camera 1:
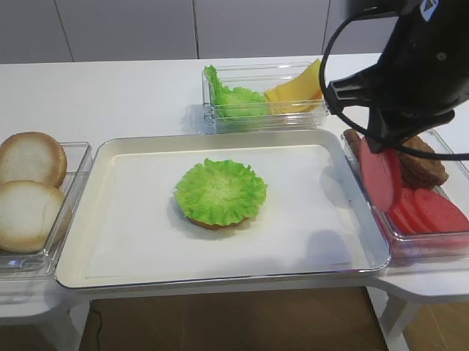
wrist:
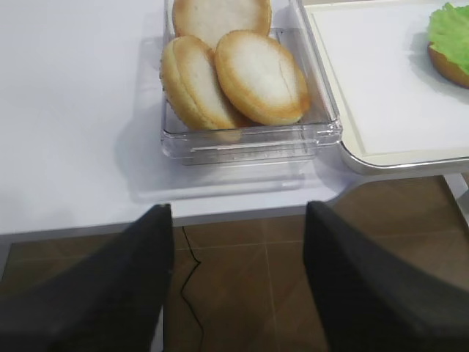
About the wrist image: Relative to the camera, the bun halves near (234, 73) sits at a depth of 28.8 cm.
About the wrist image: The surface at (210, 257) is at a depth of 107.9 cm.
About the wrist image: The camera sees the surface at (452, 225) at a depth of 114.3 cm.
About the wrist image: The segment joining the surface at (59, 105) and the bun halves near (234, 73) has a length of 19.1 cm.
